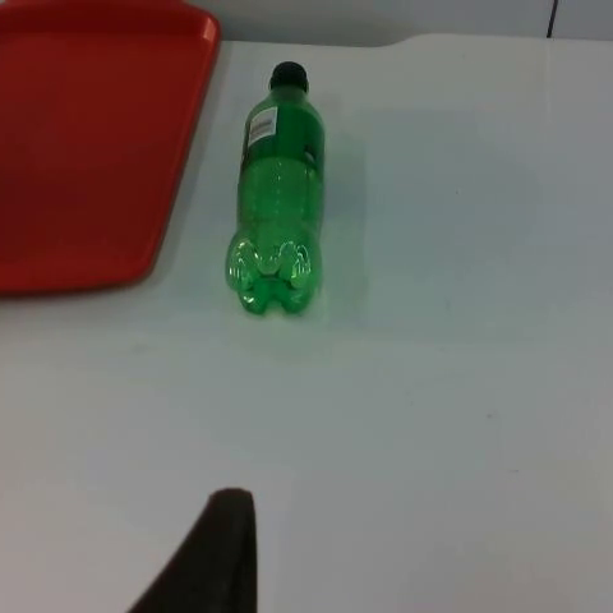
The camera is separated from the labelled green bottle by 47.9 cm.
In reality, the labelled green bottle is 5.7 cm wide.
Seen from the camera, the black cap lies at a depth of 61.4 cm.
